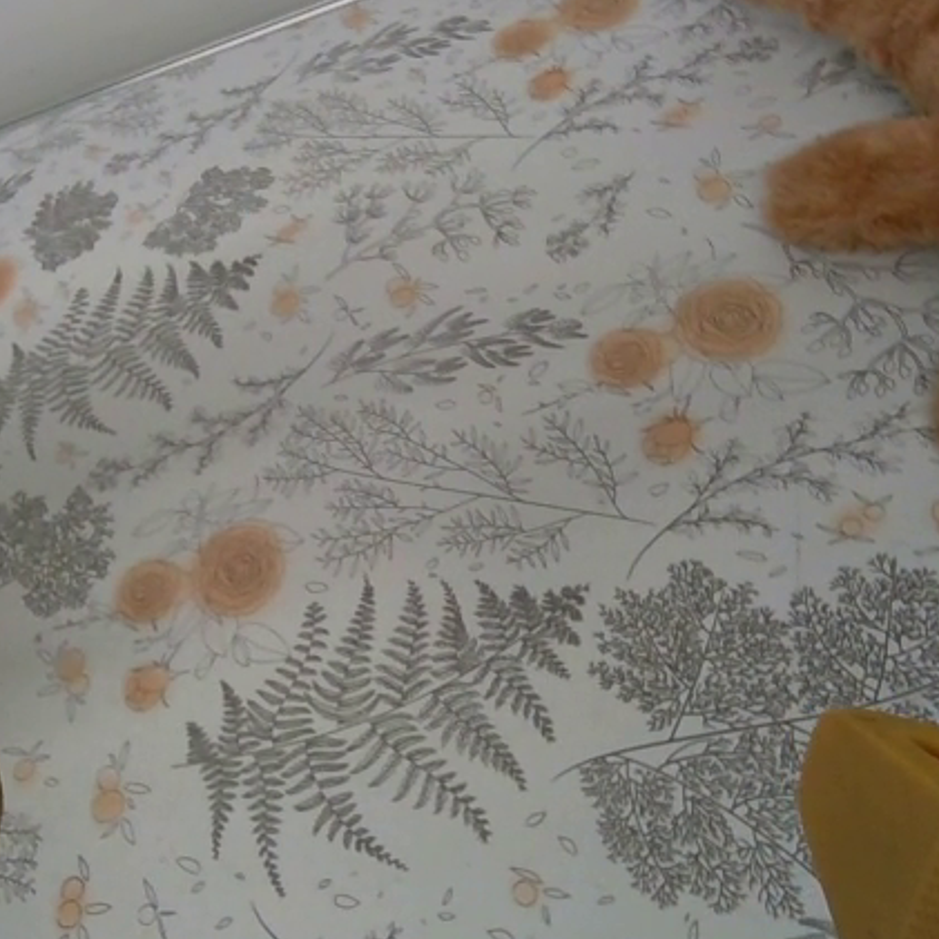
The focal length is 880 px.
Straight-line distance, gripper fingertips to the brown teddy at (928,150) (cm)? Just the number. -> 31.0
